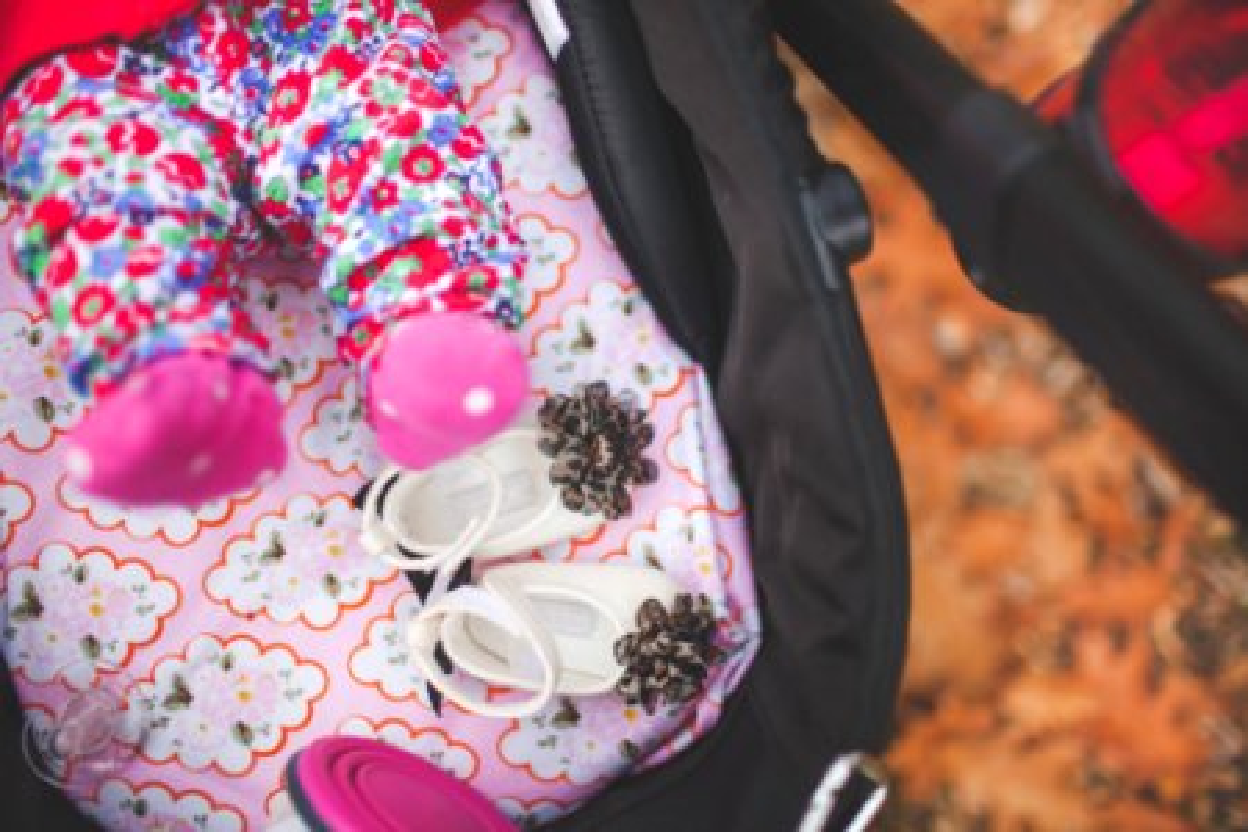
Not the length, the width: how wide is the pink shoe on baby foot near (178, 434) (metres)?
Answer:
I'd say 0.050 metres.
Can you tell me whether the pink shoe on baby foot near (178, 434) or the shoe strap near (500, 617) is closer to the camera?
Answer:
The pink shoe on baby foot is nearer.
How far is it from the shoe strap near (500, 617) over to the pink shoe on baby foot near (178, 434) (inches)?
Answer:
Around 6.7 inches.
